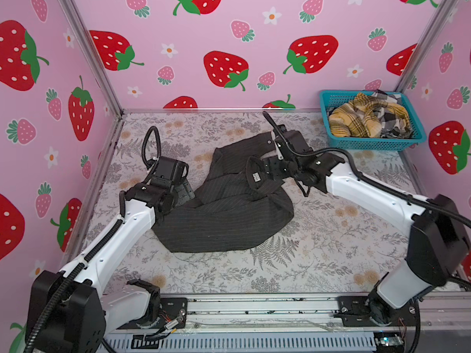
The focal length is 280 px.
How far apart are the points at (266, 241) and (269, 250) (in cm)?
2.9
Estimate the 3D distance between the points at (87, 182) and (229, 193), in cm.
54.0
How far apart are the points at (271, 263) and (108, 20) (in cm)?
94.7
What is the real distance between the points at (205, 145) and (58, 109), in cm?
50.3
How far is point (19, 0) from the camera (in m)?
0.752
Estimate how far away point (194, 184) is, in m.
1.006
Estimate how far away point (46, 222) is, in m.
0.824
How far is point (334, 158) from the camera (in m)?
0.621
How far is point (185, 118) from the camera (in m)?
1.208
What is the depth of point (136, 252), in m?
0.858
